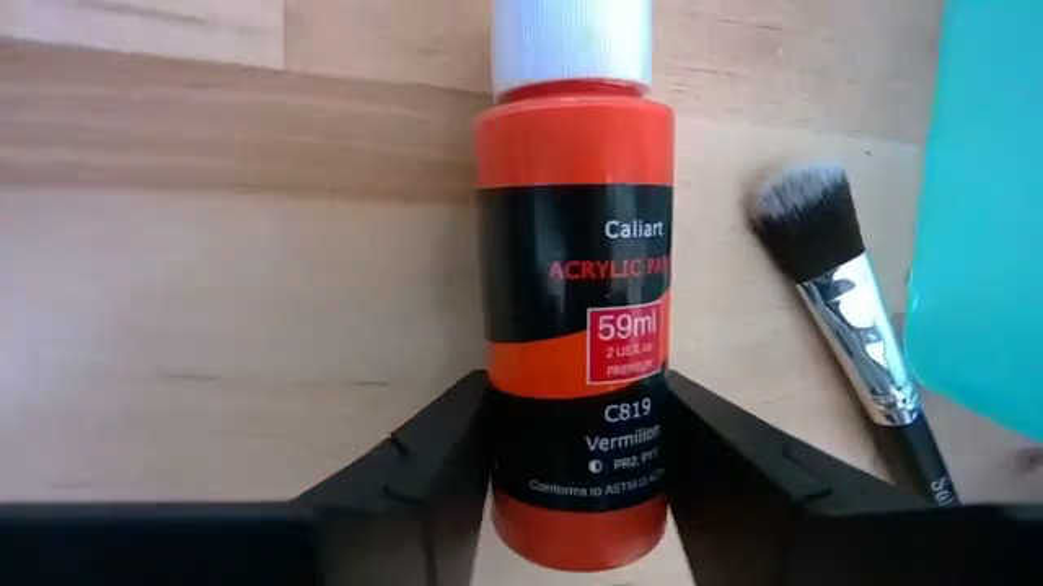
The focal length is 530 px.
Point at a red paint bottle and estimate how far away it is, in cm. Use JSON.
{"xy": [569, 244], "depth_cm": 7.7}
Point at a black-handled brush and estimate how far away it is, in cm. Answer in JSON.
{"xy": [848, 310], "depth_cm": 12.4}
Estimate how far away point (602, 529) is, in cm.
8.6
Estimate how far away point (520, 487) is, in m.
0.088
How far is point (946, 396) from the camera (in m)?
0.132
